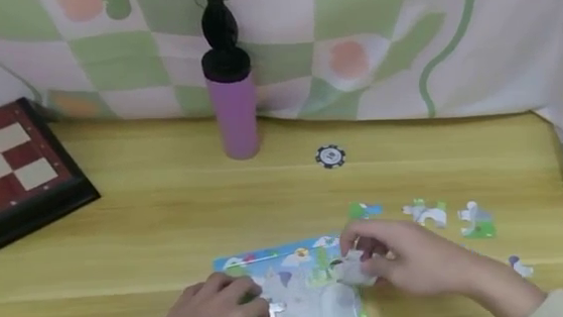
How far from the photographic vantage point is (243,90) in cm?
54.6

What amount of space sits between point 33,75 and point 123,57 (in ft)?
0.370

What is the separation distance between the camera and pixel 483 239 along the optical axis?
55.8cm

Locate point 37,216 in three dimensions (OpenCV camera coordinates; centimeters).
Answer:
(-27.2, 7.5, 57.0)

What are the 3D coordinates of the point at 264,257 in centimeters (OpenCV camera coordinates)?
(-1.9, 12.7, 55.2)

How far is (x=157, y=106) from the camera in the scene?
63.9cm

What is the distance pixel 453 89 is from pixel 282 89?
218 millimetres

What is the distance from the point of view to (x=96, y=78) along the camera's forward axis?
0.586 m

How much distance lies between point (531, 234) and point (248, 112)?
0.383 m

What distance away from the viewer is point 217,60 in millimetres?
502

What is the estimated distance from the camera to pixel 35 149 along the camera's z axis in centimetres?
60.0

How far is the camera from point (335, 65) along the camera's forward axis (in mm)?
564

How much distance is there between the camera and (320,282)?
531 millimetres

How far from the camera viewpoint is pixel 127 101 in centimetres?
62.8

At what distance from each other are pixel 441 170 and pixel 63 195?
463 mm

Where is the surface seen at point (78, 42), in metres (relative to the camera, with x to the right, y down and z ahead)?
(-0.203, -0.128, 0.533)
